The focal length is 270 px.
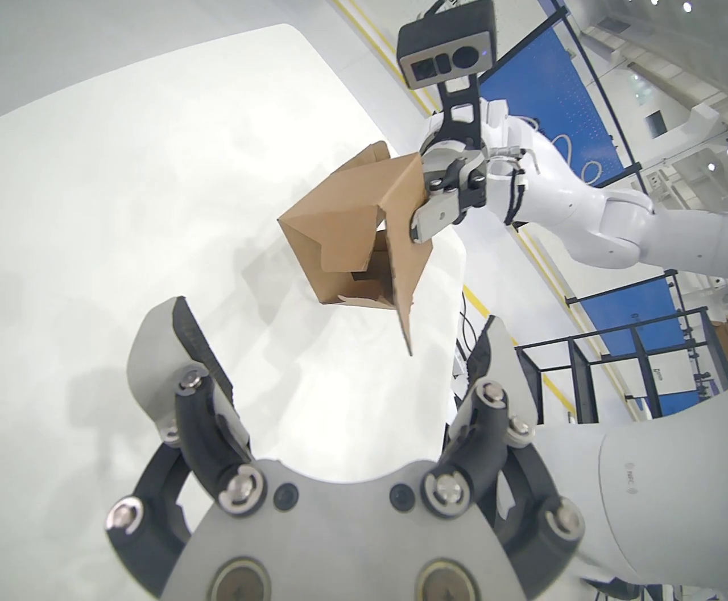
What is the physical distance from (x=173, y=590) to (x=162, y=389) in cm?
4.7

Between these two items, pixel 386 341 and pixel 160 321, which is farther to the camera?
pixel 386 341

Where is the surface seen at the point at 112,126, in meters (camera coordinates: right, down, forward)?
(-0.215, -0.165, 0.231)

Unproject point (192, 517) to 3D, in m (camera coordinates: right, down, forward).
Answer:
(-0.114, 0.156, 0.190)

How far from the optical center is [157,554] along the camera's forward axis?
2.14 inches

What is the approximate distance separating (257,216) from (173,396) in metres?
0.269

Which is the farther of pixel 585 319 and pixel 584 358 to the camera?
pixel 585 319

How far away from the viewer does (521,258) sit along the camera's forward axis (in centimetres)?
286.3

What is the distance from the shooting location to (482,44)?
16.5cm

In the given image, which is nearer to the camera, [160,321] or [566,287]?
[160,321]

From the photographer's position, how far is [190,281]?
9.51 inches

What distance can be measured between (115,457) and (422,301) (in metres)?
0.438

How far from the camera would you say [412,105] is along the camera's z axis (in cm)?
238.3

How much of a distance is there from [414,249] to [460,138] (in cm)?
15.3

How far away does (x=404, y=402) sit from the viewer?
37.8 cm

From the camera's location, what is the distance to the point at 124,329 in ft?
0.654

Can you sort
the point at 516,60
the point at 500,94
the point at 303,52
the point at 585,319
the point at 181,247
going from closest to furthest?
the point at 181,247 < the point at 303,52 < the point at 516,60 < the point at 500,94 < the point at 585,319

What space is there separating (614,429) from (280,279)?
21.01 inches

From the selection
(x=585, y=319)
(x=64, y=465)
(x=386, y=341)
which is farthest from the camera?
(x=585, y=319)

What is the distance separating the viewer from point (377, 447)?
0.325m

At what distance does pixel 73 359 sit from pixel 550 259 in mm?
3939

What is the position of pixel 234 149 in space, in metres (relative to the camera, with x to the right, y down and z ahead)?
(-0.133, -0.182, 0.311)

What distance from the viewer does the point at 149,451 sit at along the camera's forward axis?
18.7 cm
